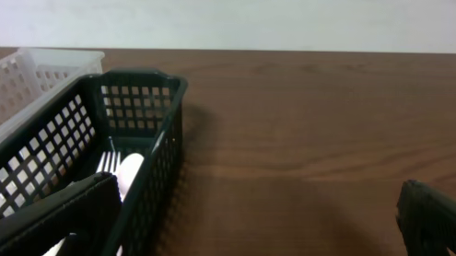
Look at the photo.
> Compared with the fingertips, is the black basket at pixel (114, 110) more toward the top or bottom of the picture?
Top
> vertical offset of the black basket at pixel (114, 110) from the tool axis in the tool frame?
Down by 9.7 cm
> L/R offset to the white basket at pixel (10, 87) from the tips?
Left by 29.8 cm
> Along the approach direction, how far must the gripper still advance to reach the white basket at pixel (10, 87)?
25.3 cm
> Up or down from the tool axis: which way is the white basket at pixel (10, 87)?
Down
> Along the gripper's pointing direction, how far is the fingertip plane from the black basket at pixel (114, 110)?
23.8 cm
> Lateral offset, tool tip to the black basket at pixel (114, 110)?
Left by 16.9 cm
